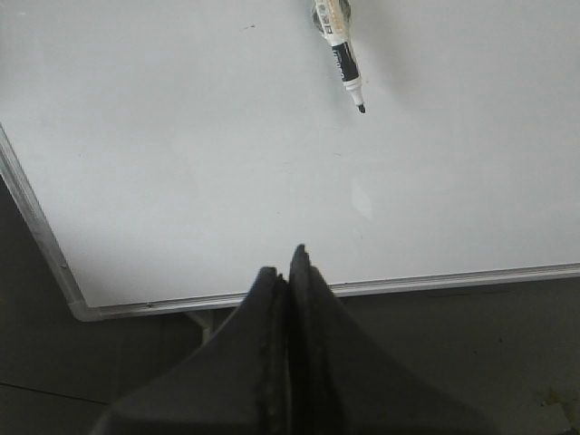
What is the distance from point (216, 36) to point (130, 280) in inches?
11.00

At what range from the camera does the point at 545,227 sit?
44.4cm

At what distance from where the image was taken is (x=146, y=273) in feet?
1.574

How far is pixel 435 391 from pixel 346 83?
0.989 feet

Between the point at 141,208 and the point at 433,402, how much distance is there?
411mm

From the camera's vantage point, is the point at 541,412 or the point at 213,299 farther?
the point at 541,412

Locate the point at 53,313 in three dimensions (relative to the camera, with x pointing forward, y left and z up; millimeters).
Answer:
(557, 294, -144)

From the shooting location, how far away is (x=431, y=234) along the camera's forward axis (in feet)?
1.474

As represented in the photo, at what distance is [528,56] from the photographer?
0.359 meters

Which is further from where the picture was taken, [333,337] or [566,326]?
[566,326]

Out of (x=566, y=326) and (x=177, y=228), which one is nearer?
(x=177, y=228)

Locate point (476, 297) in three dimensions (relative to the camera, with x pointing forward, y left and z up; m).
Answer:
(1.165, -0.483, -0.261)

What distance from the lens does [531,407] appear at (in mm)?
1030

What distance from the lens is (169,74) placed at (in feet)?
1.215

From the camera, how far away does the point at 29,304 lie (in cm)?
52.1

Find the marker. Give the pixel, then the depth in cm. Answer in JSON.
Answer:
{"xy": [343, 56], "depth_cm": 33.3}

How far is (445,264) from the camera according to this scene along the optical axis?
469 mm

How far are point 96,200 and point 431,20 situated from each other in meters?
0.340
